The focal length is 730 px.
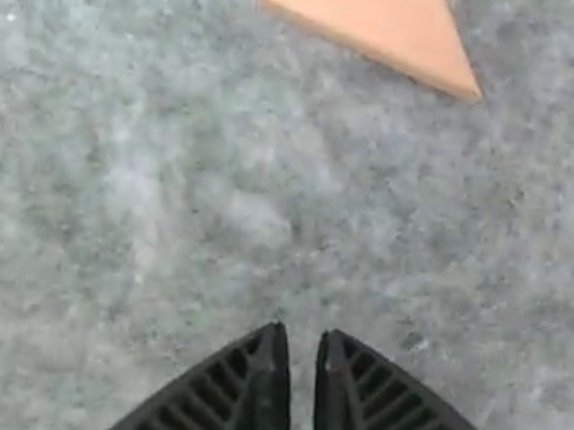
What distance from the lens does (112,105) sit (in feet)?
0.475

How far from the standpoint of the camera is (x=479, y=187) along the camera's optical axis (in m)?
0.150

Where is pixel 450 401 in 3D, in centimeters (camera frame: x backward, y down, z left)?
(-14.3, 3.8, -3.3)

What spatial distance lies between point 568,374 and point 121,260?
93mm

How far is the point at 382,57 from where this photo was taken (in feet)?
0.479

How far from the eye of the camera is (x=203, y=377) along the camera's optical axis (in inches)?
4.46

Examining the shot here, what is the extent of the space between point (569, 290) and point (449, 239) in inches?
1.12

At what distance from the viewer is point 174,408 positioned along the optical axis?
0.106 metres

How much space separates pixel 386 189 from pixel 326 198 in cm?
1.3

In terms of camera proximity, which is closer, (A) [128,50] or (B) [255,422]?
(B) [255,422]

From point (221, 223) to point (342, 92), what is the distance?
3.7 cm

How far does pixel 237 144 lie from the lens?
14.6 cm

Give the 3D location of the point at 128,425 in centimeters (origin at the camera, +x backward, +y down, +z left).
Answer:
(-10.2, 2.9, 2.2)

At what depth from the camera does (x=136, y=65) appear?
0.146 m

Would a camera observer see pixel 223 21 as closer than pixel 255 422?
No

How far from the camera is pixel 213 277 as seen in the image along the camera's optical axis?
142 mm

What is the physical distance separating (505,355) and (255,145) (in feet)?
0.218

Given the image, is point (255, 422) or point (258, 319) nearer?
point (255, 422)

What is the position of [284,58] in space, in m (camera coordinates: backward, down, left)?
(-0.149, -0.032, 0.000)

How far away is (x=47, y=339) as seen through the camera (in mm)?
137
